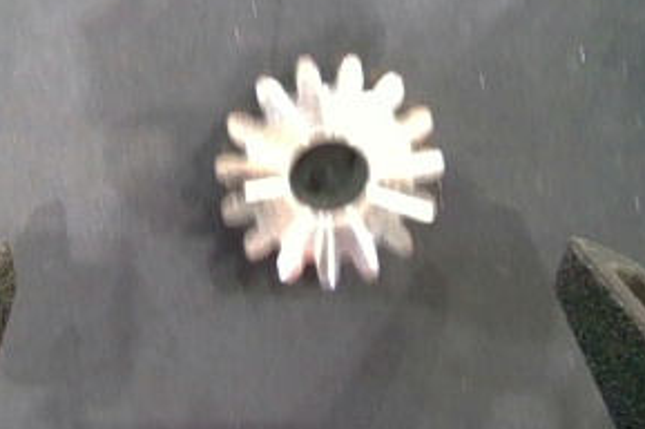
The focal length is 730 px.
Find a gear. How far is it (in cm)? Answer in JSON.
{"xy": [329, 170], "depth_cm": 13.8}
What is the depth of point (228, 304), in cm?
17.1
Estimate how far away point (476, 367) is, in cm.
17.2
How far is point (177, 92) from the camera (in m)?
0.155
